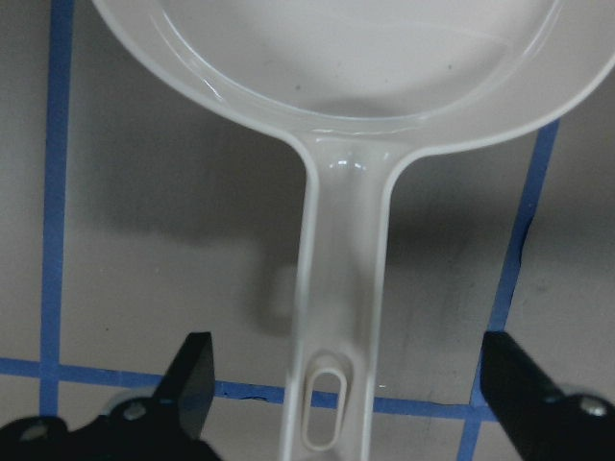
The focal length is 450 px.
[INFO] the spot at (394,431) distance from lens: 26 cm.
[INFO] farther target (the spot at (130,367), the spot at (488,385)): The spot at (130,367).
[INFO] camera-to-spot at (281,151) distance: 22 cm.
